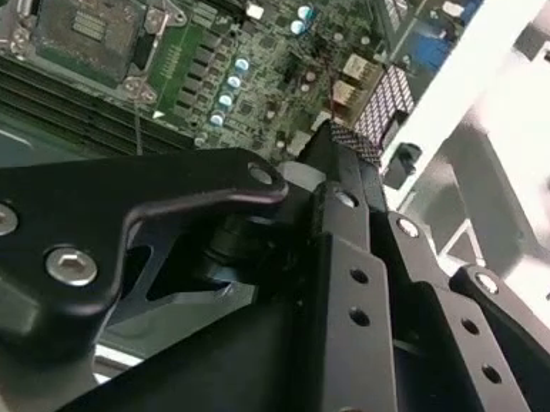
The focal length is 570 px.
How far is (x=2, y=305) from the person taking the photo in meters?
0.07

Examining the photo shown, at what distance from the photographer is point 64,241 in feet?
0.26

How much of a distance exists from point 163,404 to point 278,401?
0.052ft

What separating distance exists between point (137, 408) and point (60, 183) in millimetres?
38

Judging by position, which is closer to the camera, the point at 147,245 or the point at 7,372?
the point at 7,372

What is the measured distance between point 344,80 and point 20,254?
0.28 m

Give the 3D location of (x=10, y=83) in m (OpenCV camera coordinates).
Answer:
(-0.168, -0.078, 0.363)

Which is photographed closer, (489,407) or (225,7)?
(489,407)

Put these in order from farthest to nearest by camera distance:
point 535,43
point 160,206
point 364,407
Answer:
point 535,43, point 160,206, point 364,407

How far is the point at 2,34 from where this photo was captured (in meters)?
0.34

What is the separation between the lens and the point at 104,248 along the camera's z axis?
8.0cm

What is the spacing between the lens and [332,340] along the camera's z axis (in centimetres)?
7.8

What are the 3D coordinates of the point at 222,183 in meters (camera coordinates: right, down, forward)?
(-0.010, -0.004, 0.107)

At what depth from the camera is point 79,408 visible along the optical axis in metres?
0.06

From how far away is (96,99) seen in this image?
1.195 feet

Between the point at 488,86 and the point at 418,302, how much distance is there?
0.29 metres

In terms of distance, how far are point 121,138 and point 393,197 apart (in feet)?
0.74

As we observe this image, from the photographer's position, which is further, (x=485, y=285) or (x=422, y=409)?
(x=485, y=285)

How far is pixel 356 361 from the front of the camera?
0.08 metres

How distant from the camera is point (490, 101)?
35.9 cm

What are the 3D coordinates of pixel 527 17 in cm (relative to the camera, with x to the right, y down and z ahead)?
(8.0, -6.0, 17.2)

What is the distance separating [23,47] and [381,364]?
1.116 feet

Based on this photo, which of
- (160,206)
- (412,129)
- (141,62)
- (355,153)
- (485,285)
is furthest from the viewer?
(141,62)
